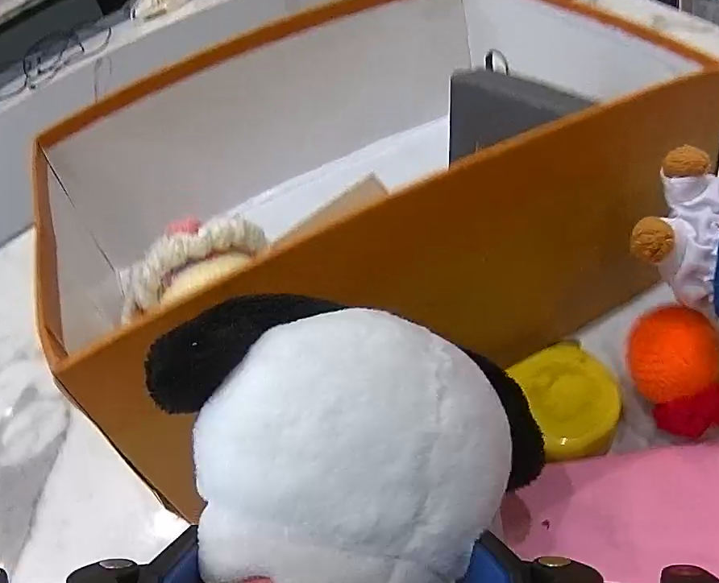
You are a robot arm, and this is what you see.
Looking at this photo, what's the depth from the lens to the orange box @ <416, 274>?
0.200 meters or so.
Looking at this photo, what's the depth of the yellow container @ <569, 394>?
0.229 meters or so.
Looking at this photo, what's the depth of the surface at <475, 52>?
0.405 meters or so.
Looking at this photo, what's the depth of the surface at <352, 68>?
0.378 meters or so.
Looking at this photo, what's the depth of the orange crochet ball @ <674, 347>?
0.209 meters or so.
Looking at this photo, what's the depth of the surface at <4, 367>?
0.346 meters or so.
